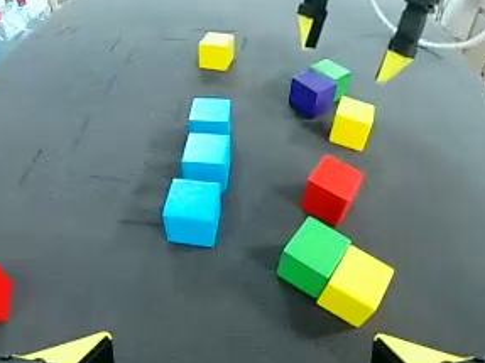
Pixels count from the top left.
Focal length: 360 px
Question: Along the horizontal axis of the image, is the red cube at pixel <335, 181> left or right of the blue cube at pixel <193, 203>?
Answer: Right

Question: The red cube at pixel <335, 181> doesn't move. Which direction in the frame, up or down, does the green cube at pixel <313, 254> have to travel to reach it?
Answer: Up

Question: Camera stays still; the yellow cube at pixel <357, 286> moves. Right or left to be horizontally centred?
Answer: Left

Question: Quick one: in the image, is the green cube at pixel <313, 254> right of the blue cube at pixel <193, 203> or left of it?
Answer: Right

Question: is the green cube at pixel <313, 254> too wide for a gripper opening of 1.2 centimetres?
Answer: Yes

